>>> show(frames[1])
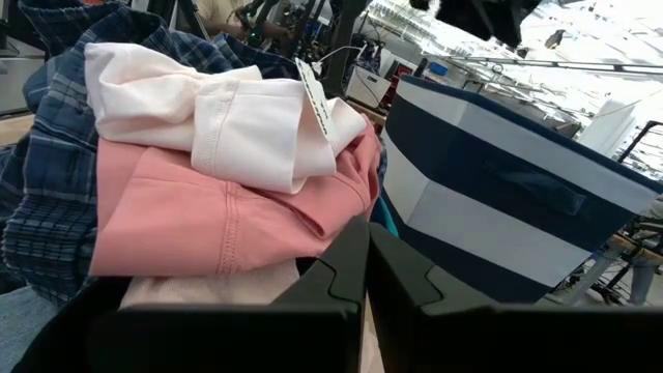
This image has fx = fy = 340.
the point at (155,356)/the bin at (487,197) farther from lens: the bin at (487,197)
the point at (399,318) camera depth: 6.9 cm
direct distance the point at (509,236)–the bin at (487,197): 6.6 cm
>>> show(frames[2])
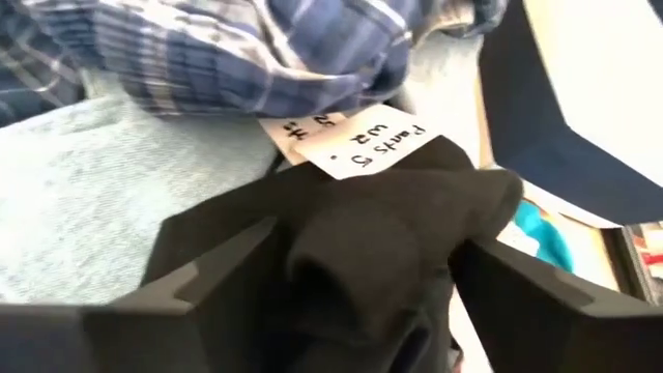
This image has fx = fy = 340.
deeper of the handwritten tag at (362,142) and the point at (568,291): the handwritten tag at (362,142)
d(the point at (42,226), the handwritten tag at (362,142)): 10.6 cm
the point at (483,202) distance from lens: 10.4 cm
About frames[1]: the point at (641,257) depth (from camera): 297.1 cm
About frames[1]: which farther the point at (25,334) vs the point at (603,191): the point at (603,191)
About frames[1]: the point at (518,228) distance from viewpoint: 40.3 cm
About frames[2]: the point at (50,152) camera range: 10.8 cm
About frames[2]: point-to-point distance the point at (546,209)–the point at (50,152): 37.9 cm
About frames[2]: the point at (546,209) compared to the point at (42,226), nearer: the point at (42,226)
